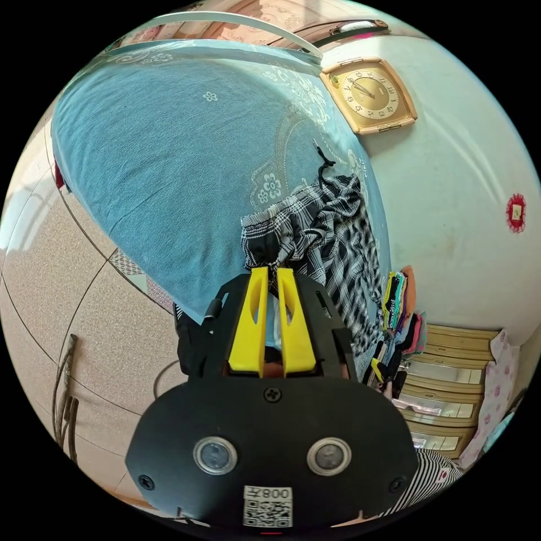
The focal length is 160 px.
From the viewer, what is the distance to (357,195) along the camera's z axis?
1.376 feet
